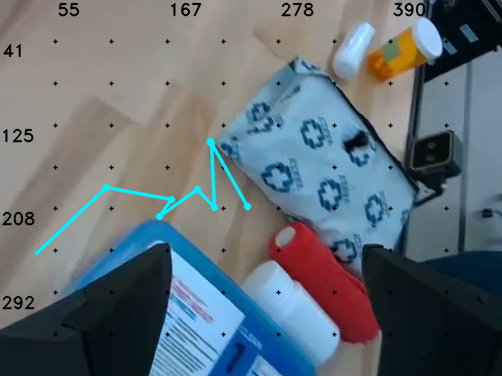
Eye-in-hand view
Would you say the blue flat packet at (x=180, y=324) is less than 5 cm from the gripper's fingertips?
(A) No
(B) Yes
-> A
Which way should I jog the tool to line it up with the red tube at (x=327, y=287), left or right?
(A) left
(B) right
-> B
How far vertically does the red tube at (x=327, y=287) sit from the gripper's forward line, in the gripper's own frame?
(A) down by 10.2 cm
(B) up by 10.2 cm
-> A
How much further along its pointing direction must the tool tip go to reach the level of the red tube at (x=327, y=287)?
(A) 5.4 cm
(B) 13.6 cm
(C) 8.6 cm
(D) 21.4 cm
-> B
